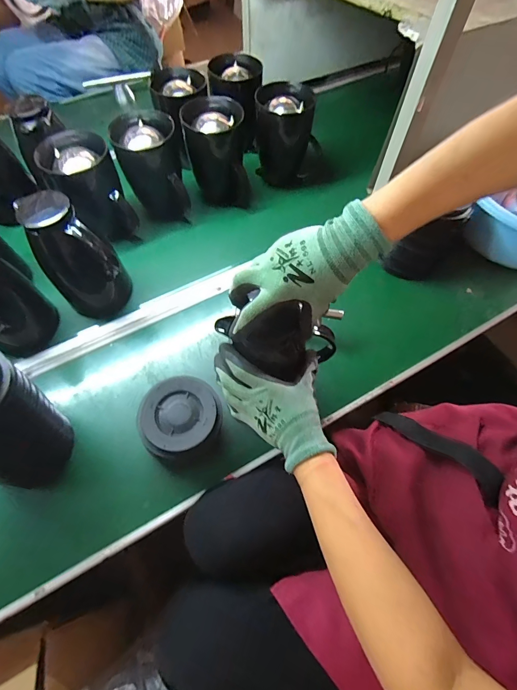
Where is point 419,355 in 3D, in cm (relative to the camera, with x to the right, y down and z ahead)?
(30.9, 2.0, 63.4)

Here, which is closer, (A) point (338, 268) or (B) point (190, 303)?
(A) point (338, 268)

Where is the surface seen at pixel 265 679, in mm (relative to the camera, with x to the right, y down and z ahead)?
(9, 403, 398)

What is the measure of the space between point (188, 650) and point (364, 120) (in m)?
1.463

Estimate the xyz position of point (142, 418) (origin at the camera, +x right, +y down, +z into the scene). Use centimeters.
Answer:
(-16.6, 10.5, 47.4)

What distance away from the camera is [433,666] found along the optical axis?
0.821 feet

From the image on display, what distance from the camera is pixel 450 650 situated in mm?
265

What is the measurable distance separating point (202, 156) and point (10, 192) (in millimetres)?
422

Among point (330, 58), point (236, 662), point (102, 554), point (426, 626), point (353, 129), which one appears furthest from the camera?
point (353, 129)

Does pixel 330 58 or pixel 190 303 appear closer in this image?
pixel 190 303

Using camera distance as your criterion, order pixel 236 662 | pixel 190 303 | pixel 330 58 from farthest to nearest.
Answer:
pixel 330 58, pixel 190 303, pixel 236 662

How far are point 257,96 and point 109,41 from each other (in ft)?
2.449

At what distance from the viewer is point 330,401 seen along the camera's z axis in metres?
0.580

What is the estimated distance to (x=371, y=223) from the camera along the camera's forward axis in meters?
0.295

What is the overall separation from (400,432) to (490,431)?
0.366 ft

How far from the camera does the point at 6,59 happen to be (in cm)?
96.7

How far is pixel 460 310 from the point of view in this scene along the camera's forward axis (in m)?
0.684

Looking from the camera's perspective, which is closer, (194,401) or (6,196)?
(194,401)

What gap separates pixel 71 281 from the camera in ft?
2.010

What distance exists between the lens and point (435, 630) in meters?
0.273

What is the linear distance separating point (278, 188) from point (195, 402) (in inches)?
25.50

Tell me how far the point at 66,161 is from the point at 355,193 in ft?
2.099

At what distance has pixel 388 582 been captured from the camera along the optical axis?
290mm
